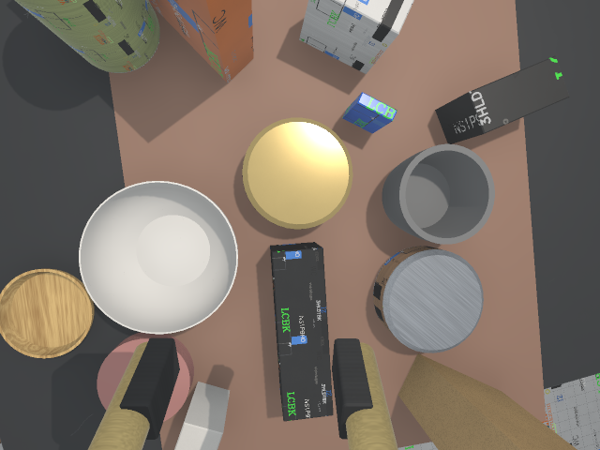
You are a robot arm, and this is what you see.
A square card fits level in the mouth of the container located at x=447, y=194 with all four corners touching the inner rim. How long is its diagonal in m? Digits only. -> 0.064
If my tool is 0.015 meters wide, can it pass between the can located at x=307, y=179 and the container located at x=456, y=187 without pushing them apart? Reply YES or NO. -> YES
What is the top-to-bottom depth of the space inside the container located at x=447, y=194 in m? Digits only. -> 0.051
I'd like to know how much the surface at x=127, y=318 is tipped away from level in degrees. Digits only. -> 83
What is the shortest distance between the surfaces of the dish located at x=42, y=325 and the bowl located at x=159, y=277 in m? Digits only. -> 0.025
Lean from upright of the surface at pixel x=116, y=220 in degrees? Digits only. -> 35
